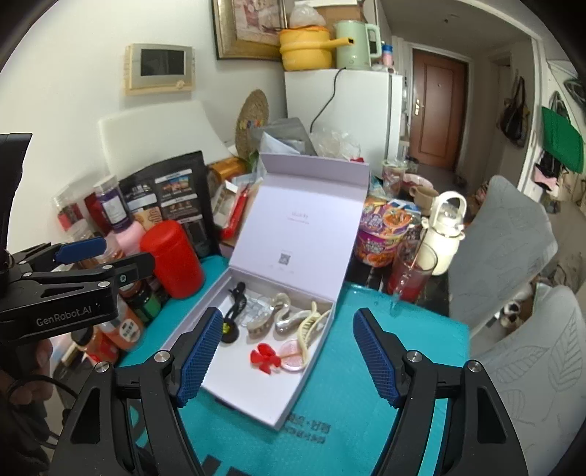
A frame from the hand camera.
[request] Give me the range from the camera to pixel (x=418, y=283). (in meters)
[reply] Around 0.363 meters.
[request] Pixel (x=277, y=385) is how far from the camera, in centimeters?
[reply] I'd say 30.9 centimeters.
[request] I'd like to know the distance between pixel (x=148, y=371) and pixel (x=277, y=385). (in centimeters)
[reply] Estimated: 29.5 centimeters.
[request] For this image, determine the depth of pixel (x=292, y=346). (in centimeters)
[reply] I'd say 34.8 centimeters.
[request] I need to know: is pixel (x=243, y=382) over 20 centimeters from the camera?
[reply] yes
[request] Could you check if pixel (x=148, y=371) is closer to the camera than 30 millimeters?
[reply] no
